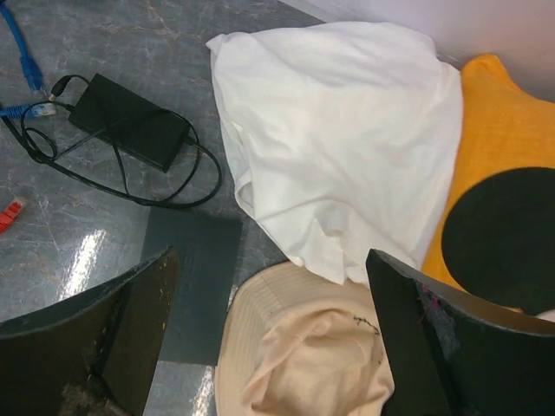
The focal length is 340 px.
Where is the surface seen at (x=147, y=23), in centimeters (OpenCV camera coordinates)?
(-15.0, -21.7, 39.3)

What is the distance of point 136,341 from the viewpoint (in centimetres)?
10.6

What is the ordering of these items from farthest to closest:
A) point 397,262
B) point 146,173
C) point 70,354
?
1. point 146,173
2. point 397,262
3. point 70,354

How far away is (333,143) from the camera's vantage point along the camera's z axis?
40.2 cm

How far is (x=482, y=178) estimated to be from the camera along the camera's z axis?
0.359 meters

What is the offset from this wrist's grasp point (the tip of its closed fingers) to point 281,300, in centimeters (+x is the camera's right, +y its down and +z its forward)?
(0.8, 7.7, 21.4)

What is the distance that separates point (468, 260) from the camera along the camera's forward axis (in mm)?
342

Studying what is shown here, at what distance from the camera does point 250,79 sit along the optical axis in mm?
381

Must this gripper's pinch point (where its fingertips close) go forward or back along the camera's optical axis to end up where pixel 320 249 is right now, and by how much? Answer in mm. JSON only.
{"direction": "forward", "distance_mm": 226}

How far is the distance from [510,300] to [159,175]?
0.379 metres

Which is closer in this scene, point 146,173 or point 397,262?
point 397,262

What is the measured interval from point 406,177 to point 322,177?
9.8 cm

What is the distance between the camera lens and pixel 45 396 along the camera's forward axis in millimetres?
66

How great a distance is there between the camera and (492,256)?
33.1cm

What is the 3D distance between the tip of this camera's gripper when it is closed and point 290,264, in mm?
255

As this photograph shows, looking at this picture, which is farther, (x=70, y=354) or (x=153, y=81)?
(x=153, y=81)

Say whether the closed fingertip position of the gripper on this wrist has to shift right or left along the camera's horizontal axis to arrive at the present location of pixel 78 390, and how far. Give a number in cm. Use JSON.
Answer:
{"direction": "left", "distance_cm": 4.3}

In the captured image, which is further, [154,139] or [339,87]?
[339,87]

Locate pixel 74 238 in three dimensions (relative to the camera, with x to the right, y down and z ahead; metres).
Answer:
(-0.219, 0.032, 0.365)

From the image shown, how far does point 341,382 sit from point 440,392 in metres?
0.325

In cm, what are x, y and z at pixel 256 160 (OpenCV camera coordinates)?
(-2.2, -5.4, 38.3)

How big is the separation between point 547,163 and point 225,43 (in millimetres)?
360

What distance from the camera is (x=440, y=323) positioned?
8.5 centimetres

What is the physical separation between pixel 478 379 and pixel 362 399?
0.361m

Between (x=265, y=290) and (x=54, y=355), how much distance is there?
1.035 feet

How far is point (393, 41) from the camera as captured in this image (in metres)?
0.425

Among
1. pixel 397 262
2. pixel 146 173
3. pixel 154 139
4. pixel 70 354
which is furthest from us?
pixel 146 173
